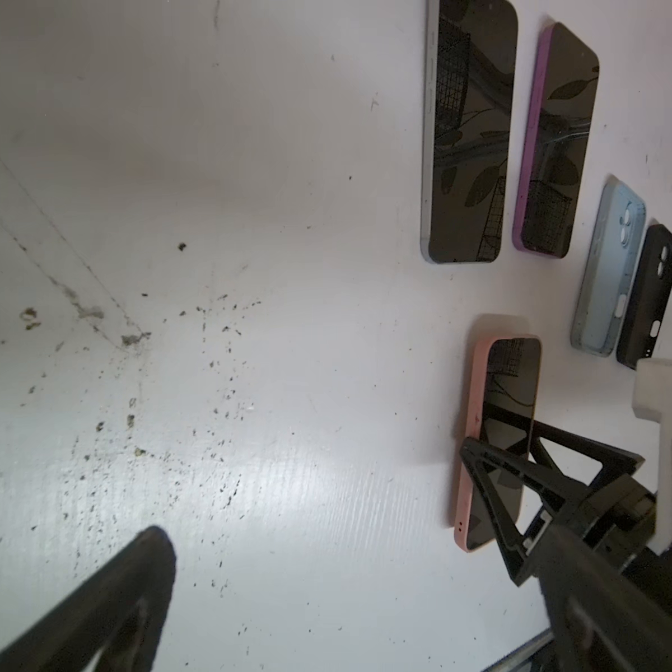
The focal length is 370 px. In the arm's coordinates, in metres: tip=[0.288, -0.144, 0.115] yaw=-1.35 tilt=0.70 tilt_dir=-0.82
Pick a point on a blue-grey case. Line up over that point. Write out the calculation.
Blue-grey case: pixel (622, 211)
Spot straight below the gripper: (224, 426)
Offset right in the picture: about 0.387 m
Offset up in the picture: about 0.128 m
Picture right, in the arm's axes = (cos(yaw), sin(yaw)) = (cos(-1.35), sin(-1.35)) = (0.219, -0.976)
Picture up, in the arm's axes = (-sin(yaw), cos(yaw)) = (0.976, 0.219)
Move = offset right * picture right + offset up * picture up = 0.387 * (0.219, -0.976) + 0.128 * (0.976, 0.219) = (0.210, -0.350) m
Goal = tip + move = (0.288, -0.144) + (0.210, -0.350) = (0.498, -0.494) m
Length of the move = sqrt(0.210^2 + (-0.350)^2) = 0.408 m
Lined up to begin with (within 0.02 m)? 0.408 >= 0.02, so no
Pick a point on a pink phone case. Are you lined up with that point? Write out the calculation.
Pink phone case: pixel (476, 390)
Spot straight below the gripper: (224, 426)
Offset right in the picture: about 0.172 m
Offset up in the picture: about -0.009 m (as if seen from straight overhead; perspective puts the point's pixel above the landing spot)
Picture right, in the arm's axes = (cos(yaw), sin(yaw)) = (cos(-1.35), sin(-1.35)) = (0.219, -0.976)
Picture up, in the arm's axes = (-sin(yaw), cos(yaw)) = (0.976, 0.219)
Move = offset right * picture right + offset up * picture up = 0.172 * (0.219, -0.976) + (-0.009) * (0.976, 0.219) = (0.029, -0.170) m
Goal = tip + move = (0.288, -0.144) + (0.029, -0.170) = (0.317, -0.314) m
Length of the move = sqrt(0.029^2 + (-0.170)^2) = 0.172 m
Lined up (within 0.02 m)? 0.172 >= 0.02, so no
